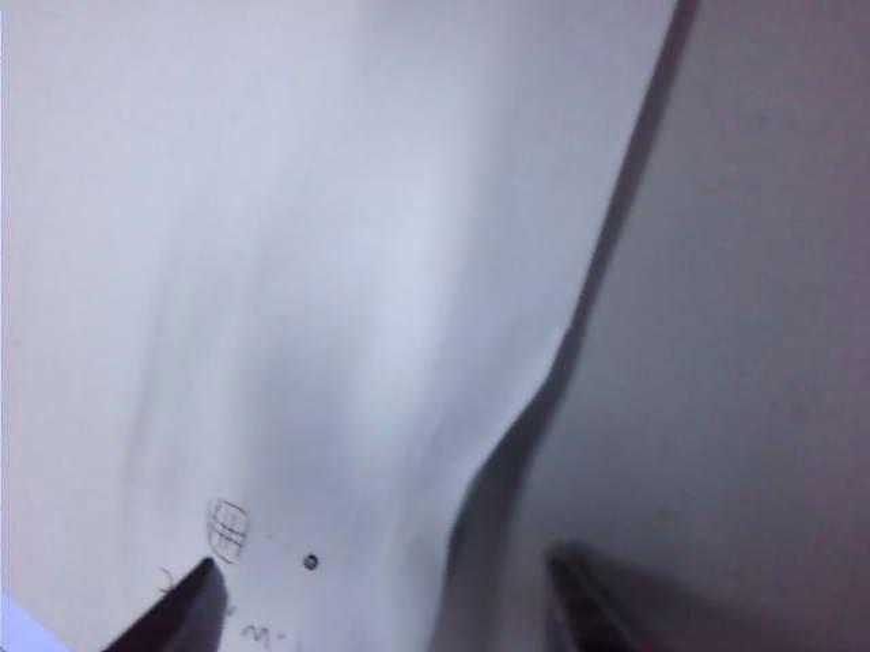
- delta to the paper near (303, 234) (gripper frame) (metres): left: 0.018 / up: 0.035 / forward: 0.046
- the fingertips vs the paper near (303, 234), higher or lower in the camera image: lower
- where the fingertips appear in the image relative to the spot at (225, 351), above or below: below
